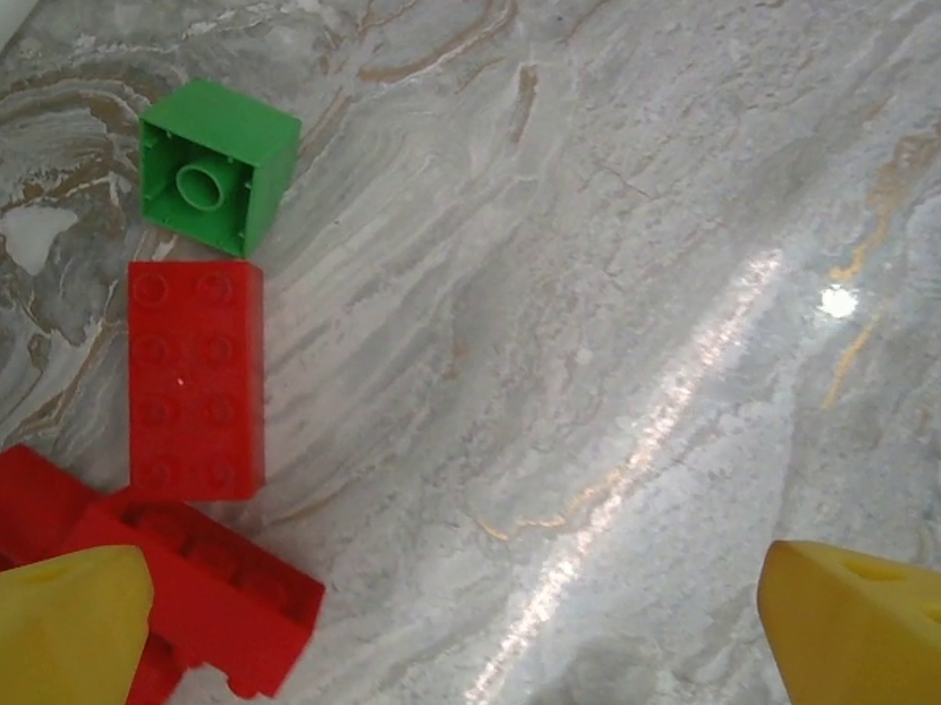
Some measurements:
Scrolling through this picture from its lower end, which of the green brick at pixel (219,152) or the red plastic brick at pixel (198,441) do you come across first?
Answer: The red plastic brick.
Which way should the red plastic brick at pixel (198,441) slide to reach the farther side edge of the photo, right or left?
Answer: Right.
